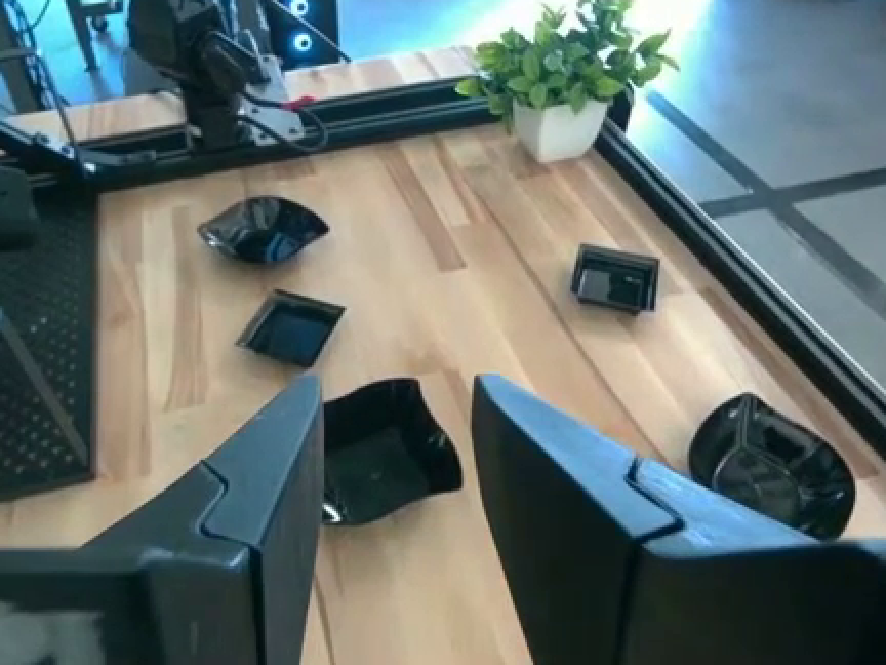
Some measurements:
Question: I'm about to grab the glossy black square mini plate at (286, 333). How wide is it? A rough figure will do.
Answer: Edge to edge, the glossy black square mini plate at (286, 333) spans 2 inches.

